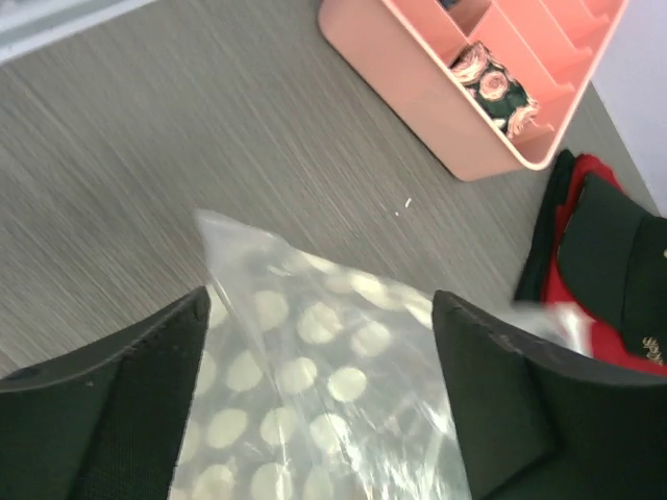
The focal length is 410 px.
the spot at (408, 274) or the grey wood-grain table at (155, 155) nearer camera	the grey wood-grain table at (155, 155)
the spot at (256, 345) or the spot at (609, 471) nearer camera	the spot at (609, 471)
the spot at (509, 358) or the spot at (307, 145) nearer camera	the spot at (509, 358)
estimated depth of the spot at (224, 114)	12.3 inches
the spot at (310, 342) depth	12.5 inches
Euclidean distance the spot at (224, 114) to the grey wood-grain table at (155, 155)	2.4 inches
